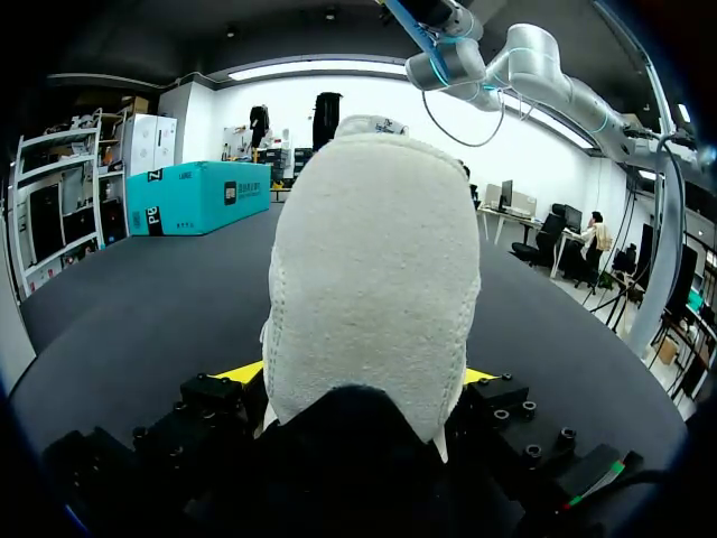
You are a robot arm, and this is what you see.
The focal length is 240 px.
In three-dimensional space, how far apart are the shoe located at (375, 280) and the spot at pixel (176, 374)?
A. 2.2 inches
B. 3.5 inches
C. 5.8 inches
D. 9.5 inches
C
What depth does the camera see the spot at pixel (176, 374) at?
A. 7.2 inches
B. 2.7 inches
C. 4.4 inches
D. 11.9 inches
C
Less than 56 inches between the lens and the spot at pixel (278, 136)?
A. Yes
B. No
B
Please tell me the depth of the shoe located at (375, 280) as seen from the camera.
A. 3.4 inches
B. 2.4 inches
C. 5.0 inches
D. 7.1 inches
B
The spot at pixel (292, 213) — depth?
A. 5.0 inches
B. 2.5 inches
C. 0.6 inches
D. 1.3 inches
B
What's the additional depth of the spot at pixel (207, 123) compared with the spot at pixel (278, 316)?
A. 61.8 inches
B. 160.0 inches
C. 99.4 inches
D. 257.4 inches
C
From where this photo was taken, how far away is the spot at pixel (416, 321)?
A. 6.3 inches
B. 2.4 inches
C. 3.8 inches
B
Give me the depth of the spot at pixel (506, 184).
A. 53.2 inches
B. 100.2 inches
B
